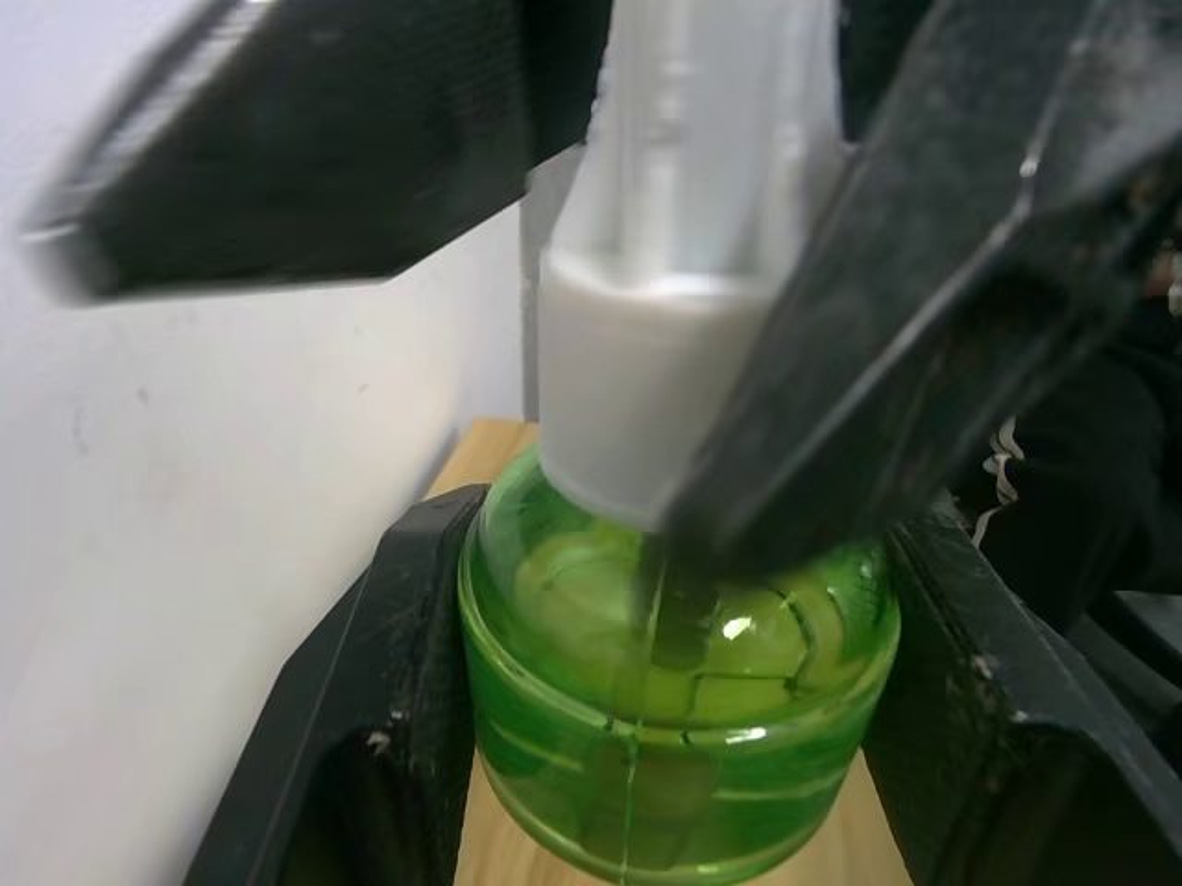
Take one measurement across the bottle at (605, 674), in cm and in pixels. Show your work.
True span ≈ 3.7 cm
Endpoints: (464, 635), (858, 744)
Span in the image = √((858 - 464)² + (744 - 635)²) = 409 px
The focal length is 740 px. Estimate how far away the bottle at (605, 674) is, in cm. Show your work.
Depth = focal length · true span / span in the image = 740 · 3.7 / 409 = 6.7 cm
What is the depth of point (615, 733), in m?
0.061
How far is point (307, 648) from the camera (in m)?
0.063
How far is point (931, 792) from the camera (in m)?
0.063
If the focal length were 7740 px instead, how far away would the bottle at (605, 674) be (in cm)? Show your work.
Depth = focal length · true span / span in the image = 7740 · 3.7 / 409 = 70.0 cm
